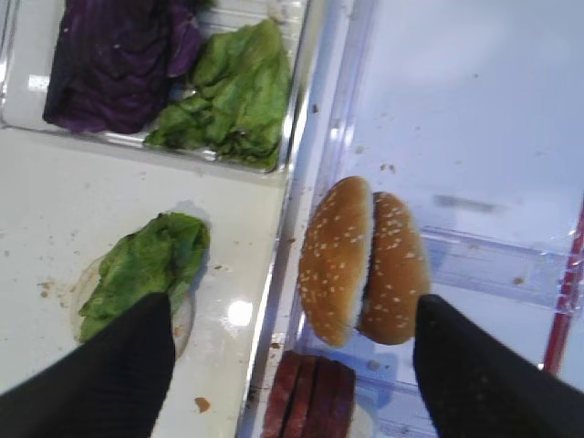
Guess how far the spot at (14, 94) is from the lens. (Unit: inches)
13.2
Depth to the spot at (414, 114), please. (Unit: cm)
29.9
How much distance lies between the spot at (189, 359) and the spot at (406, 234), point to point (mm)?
196
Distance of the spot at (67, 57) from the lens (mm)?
303
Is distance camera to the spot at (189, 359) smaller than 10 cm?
no
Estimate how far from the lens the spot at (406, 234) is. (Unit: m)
0.219
